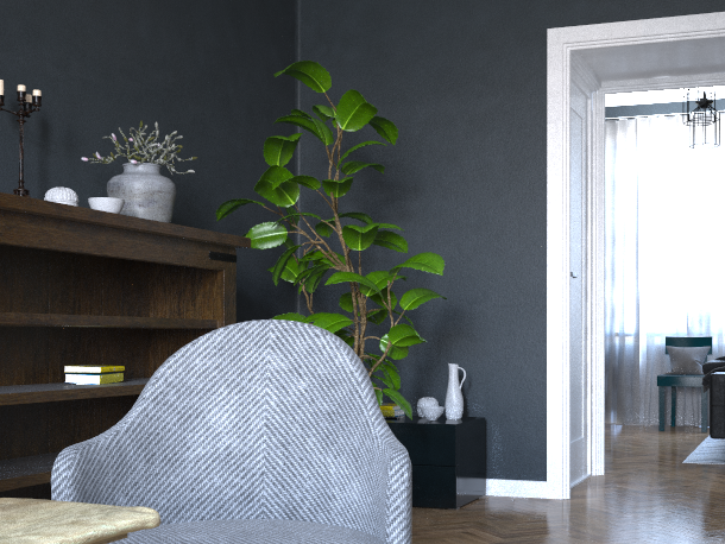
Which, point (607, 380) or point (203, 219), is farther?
point (607, 380)

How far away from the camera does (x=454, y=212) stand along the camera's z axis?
209 inches

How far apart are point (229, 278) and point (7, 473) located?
49.3 inches

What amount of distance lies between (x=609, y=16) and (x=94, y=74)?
243 centimetres

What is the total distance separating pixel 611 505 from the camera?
4761 millimetres

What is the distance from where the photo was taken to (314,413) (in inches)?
83.4

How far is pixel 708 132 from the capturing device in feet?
30.1

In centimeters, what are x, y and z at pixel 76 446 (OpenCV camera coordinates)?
(-52, 32, 196)

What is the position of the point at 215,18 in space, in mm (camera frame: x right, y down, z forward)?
(-664, -1153, 4953)

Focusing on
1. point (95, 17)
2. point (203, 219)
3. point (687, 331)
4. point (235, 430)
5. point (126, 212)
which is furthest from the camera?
point (687, 331)

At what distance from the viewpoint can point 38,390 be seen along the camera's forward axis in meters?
3.27

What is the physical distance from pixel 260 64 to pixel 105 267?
168cm

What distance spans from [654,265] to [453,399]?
16.1 ft

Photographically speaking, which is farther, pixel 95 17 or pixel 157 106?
pixel 157 106

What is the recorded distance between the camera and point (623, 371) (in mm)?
9347

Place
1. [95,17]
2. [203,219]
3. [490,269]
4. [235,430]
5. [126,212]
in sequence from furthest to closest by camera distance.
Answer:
[490,269] → [203,219] → [95,17] → [126,212] → [235,430]

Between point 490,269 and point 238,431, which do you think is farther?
point 490,269

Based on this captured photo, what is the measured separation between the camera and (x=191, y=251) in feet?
12.9

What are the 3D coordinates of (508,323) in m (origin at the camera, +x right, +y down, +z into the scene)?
(0.72, 0.25, 5.16)

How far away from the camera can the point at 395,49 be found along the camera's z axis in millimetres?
5485

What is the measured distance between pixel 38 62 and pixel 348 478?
94.3 inches

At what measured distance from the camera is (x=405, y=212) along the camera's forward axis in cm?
541

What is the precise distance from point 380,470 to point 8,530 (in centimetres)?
81
